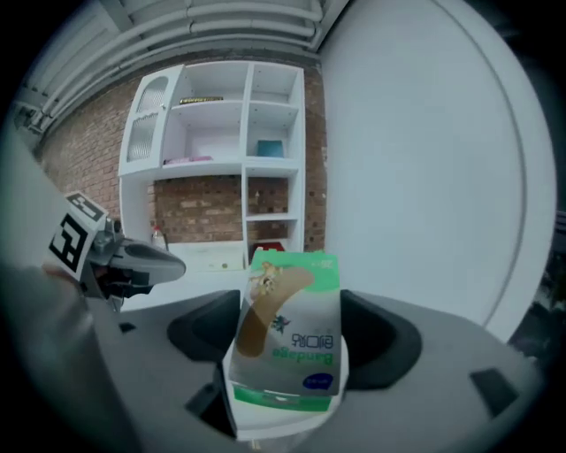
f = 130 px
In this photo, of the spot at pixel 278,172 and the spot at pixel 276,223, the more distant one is the spot at pixel 276,223.
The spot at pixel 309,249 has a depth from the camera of 107.1 cm.
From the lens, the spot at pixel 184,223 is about 79.9 cm away.
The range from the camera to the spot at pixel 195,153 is 69.0 cm.
